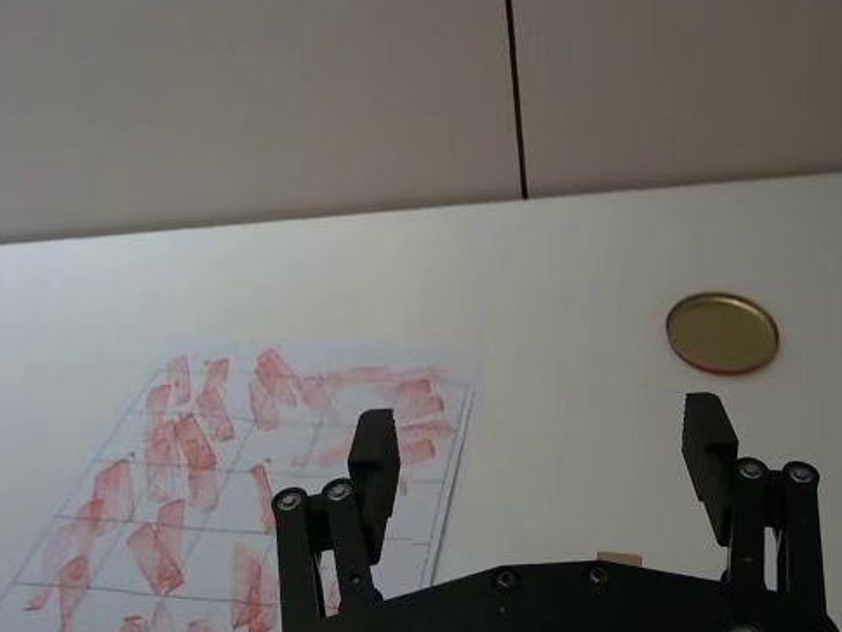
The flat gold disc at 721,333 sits 40 centimetres from the camera.
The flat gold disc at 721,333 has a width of 6 centimetres.
